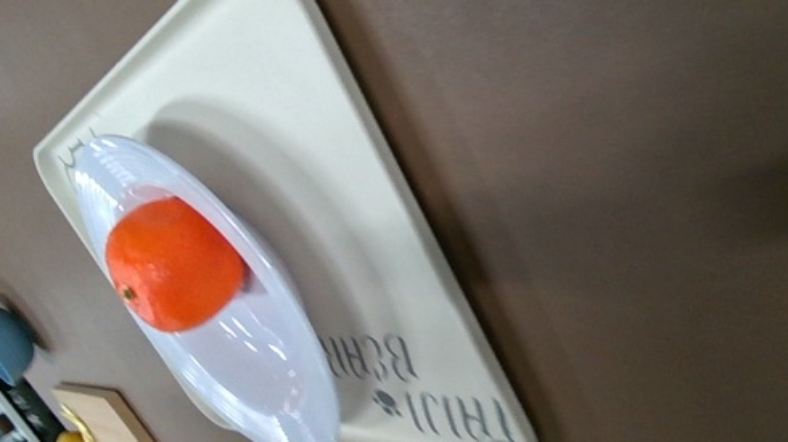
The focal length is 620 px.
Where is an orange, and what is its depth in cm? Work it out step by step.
Location: (174, 269)
Opposite edges: (125, 215), (215, 314)
Size in pixels = sqrt((215 - 125)^2 + (314 - 215)^2) = 134 px
Physical size: about 7.1 cm
Distance = focal length * physical size / size in pixels = 620 * 7.1 / 134 = 32.9 cm
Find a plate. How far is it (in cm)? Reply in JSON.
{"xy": [256, 365], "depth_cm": 43.7}
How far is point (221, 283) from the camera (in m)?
0.35
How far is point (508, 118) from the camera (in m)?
0.21
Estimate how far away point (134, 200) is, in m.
0.35
